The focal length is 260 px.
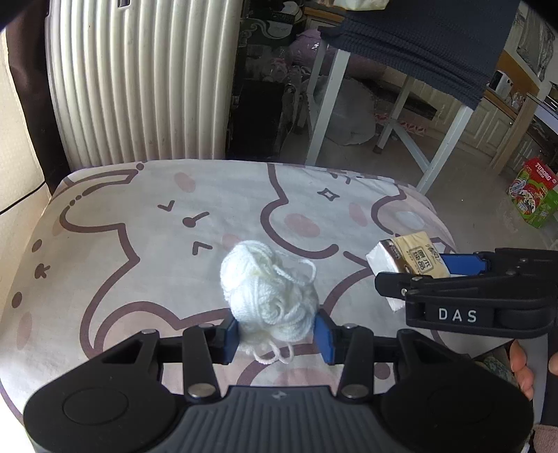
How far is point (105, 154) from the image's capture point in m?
0.390

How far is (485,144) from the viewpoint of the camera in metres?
1.335

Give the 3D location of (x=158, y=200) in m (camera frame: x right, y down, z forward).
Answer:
(-0.167, -0.076, 0.332)

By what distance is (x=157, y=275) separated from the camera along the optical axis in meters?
0.266

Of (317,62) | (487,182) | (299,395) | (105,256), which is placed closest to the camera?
(299,395)

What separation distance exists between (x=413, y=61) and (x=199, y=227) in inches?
20.73

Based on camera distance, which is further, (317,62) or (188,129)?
(317,62)

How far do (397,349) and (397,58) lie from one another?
55.3 centimetres

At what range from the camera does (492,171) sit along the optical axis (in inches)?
53.85

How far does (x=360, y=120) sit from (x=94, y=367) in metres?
1.022

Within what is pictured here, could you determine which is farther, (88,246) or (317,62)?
(317,62)

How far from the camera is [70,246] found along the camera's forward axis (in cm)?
26.6

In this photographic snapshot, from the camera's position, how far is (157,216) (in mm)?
316

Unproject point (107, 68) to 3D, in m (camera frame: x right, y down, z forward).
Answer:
(-0.269, -0.295, 0.264)

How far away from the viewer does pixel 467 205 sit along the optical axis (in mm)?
882

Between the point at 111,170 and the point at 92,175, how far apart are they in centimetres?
3.9

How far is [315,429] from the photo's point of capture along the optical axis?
4.7 cm

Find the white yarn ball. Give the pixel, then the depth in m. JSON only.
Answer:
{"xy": [270, 296], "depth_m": 0.130}
